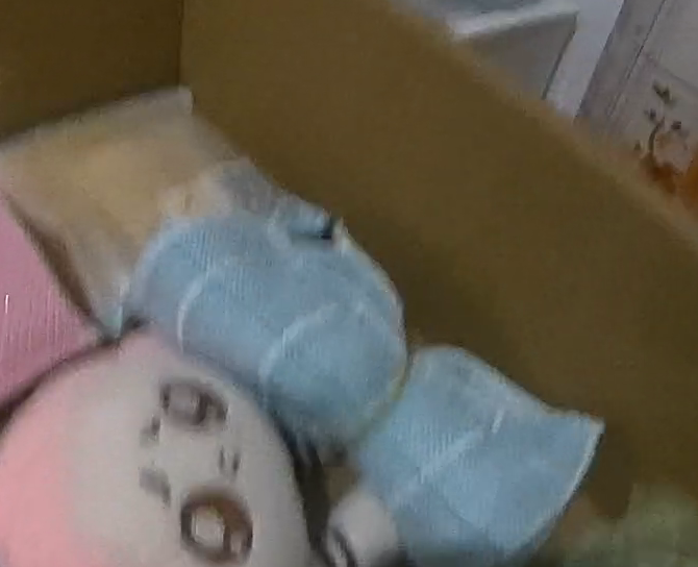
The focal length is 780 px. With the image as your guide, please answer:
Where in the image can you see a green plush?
(656, 546)

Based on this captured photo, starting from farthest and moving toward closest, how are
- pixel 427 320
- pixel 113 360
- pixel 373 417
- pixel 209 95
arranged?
1. pixel 209 95
2. pixel 427 320
3. pixel 373 417
4. pixel 113 360

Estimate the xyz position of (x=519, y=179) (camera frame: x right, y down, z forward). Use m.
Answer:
(0.053, -0.034, 0.244)

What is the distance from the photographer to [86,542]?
0.164 m

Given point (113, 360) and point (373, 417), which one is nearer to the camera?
point (113, 360)

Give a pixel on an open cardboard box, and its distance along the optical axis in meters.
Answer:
(626, 281), 0.224 meters

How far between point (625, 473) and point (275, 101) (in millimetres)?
209

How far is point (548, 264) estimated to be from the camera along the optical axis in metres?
0.247

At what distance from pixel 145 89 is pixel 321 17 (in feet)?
0.382

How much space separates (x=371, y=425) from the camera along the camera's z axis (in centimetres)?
21.8

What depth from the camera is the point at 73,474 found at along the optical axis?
169 mm

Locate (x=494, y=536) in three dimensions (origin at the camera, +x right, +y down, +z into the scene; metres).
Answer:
(0.038, 0.068, 0.198)

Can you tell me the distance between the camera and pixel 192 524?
168 millimetres

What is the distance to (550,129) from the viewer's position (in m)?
0.227

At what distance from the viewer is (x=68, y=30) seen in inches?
12.48

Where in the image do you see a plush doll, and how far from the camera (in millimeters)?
(158,511), 166 millimeters

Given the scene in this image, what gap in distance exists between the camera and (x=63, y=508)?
0.167 m

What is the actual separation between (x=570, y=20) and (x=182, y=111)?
1.968 ft

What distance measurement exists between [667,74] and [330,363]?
477mm
